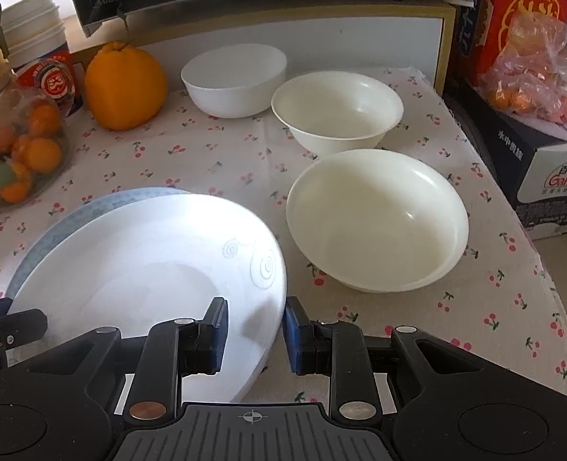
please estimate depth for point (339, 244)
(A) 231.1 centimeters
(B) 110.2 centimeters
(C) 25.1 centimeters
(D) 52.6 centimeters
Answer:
C
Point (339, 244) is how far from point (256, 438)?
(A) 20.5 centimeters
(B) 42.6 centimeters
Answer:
A
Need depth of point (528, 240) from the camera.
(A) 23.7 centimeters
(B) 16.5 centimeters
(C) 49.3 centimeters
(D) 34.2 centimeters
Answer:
A
